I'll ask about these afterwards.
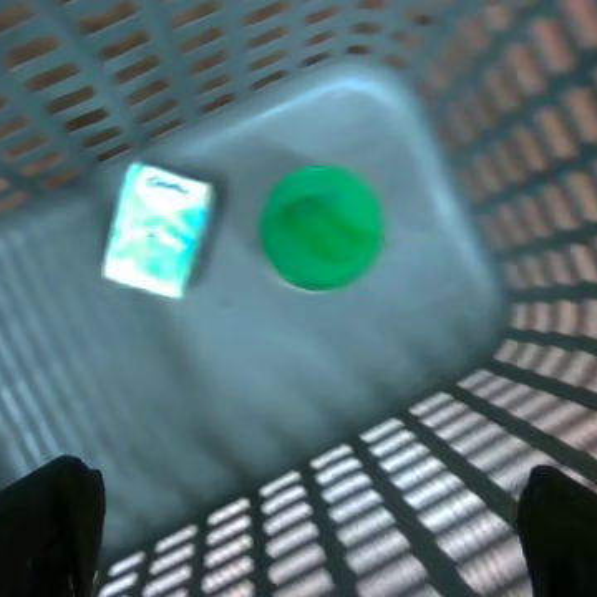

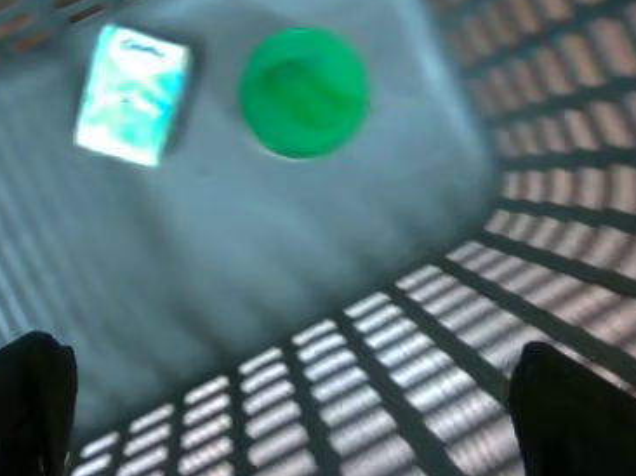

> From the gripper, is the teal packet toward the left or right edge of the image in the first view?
left
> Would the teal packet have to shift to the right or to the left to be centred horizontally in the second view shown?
right
